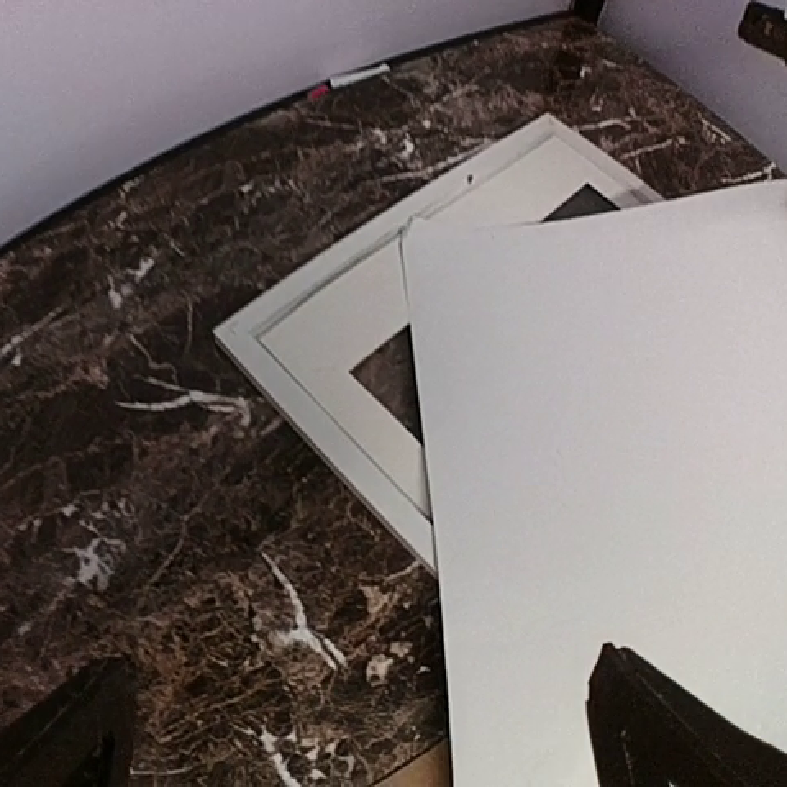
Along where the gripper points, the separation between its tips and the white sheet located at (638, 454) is 19 centimetres.
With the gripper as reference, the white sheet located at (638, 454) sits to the right.
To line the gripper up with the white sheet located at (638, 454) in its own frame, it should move 16 centimetres to the right and 6 centimetres down.
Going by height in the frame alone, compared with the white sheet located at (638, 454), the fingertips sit lower.
